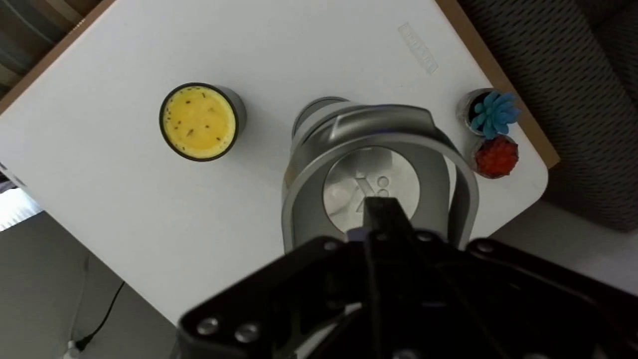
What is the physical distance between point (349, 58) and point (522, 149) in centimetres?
29.4

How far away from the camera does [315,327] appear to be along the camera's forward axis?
115 mm

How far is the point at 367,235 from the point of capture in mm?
131

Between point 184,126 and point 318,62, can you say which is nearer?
point 184,126

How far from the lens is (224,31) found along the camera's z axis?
19.25 inches

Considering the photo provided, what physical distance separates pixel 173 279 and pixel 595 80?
0.74 metres

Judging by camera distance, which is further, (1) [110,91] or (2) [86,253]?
(2) [86,253]

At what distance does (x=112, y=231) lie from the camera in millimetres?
563

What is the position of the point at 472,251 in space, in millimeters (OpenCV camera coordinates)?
(50, 23, 120)

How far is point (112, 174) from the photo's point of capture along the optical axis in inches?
21.18

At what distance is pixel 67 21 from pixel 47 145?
180 mm

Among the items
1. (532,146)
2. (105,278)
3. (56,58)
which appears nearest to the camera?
(56,58)

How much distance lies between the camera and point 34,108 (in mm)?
506

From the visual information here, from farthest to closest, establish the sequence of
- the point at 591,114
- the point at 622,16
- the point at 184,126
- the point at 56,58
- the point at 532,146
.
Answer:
the point at 622,16
the point at 591,114
the point at 532,146
the point at 56,58
the point at 184,126

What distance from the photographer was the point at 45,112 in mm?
509

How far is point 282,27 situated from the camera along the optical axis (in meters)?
0.49

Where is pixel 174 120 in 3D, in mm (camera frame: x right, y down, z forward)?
(-168, -71, 427)

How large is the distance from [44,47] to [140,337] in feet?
2.57

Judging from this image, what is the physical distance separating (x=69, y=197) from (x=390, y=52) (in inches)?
20.14

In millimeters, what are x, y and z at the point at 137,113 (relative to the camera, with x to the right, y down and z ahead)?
(-254, -95, 514)

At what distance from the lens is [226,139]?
1.422ft

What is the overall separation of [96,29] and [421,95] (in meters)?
0.45

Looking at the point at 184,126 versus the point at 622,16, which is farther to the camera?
the point at 622,16
